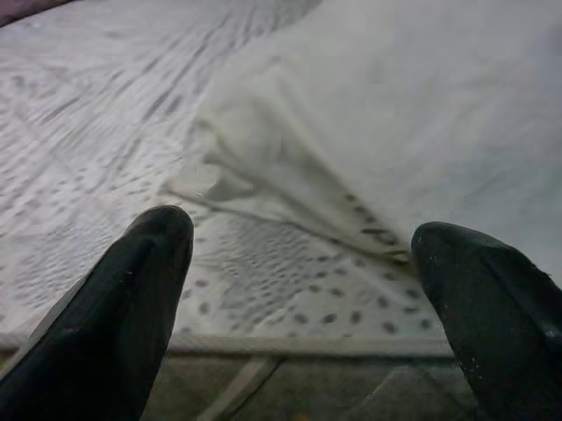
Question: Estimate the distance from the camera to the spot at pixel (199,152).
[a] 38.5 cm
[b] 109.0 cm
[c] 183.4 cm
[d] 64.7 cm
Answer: a

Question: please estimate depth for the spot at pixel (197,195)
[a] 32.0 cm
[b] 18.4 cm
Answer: a

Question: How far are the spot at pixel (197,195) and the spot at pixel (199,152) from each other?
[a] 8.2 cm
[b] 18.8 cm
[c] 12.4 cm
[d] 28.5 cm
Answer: a

